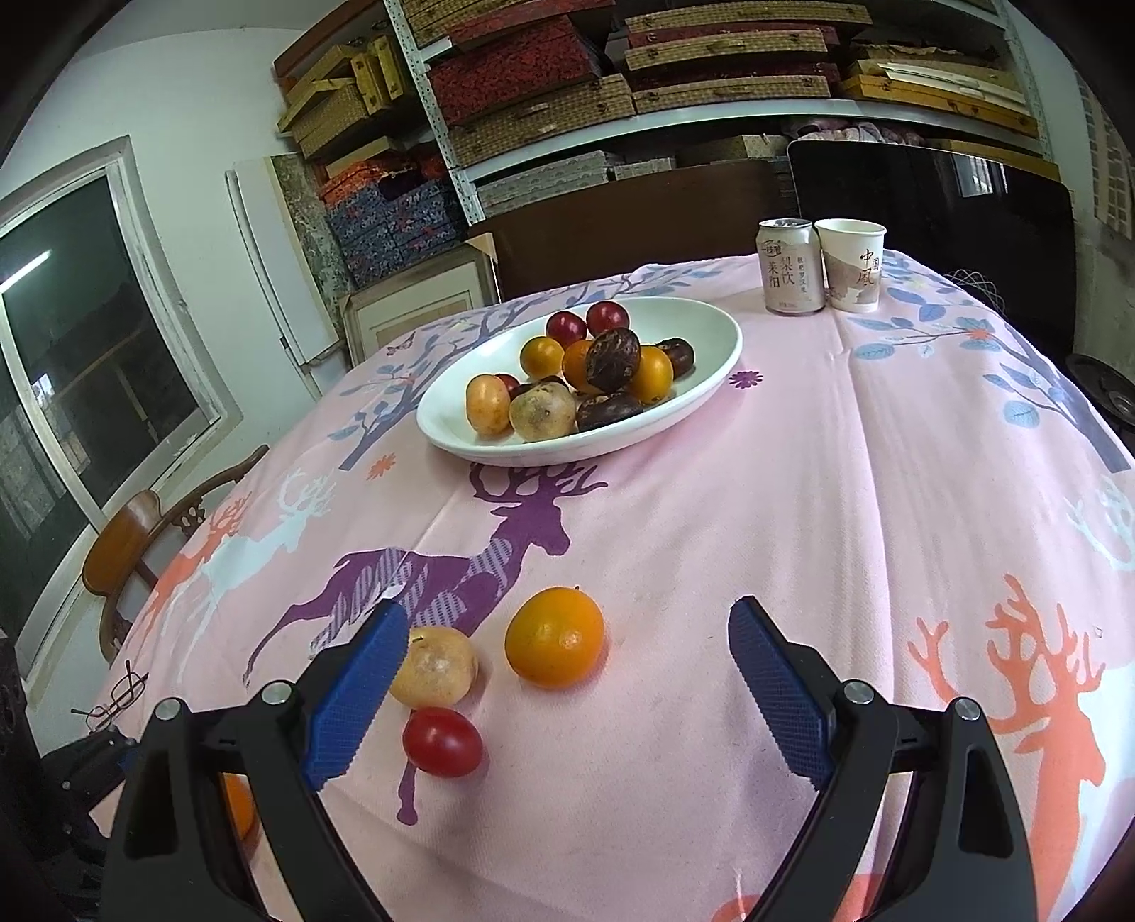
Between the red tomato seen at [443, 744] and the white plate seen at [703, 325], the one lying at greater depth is the white plate.
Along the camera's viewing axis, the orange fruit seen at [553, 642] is 15.0 centimetres out.
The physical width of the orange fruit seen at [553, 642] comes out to 3.5 centimetres.
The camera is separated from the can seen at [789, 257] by 32.8 centimetres.
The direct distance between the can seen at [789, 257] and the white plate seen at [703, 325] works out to 12.0 centimetres.
